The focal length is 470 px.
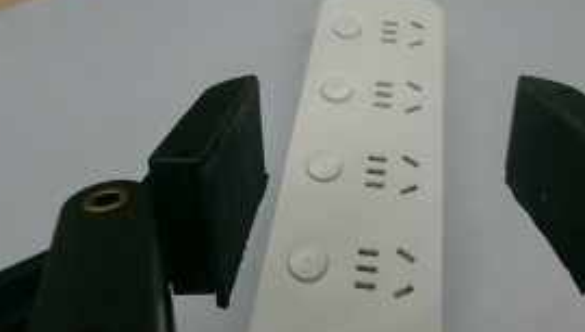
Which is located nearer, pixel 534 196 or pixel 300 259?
pixel 534 196

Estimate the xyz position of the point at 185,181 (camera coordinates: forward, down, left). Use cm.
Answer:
(7.9, 0.2, 1.7)

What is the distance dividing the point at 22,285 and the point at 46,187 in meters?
0.193

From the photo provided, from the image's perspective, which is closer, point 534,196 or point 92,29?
point 534,196

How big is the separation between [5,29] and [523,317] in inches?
13.34

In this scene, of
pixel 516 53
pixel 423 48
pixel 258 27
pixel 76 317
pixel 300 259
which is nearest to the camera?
pixel 76 317

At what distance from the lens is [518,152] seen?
0.102 m

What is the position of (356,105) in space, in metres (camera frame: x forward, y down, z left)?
(0.218, -0.029, -0.030)

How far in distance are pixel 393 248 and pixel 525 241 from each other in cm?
7.2

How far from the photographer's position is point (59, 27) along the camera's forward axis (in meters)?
0.311

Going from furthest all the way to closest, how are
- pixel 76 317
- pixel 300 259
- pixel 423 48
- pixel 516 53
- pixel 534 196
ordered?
1. pixel 516 53
2. pixel 423 48
3. pixel 300 259
4. pixel 534 196
5. pixel 76 317

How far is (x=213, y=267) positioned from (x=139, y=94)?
0.696ft

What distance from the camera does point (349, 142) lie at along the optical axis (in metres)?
0.208

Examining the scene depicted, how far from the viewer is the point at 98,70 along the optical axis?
0.946 feet

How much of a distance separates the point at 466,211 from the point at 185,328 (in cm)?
13.5

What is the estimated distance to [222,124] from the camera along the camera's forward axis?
8.8 cm

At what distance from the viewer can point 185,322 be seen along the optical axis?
0.208 metres

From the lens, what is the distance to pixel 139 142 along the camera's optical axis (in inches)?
10.19

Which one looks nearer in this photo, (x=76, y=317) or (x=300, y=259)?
(x=76, y=317)

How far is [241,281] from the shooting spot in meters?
0.214

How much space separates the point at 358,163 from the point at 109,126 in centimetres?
14.3

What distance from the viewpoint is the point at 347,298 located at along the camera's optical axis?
174 millimetres

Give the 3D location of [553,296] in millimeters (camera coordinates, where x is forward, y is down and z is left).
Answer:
(193, 56, -112)
